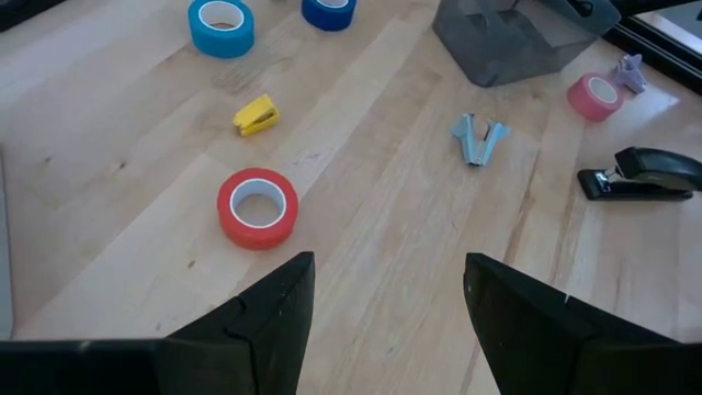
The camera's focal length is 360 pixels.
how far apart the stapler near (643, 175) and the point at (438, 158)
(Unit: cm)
Roughly 21.1 cm
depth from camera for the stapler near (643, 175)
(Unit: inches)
Roughly 14.2 in
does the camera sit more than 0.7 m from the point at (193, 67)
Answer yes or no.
No
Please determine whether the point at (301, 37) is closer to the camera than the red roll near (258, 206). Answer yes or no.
No
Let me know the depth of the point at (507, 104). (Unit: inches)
Roughly 17.1 in
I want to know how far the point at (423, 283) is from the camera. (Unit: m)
Roughly 0.302 m
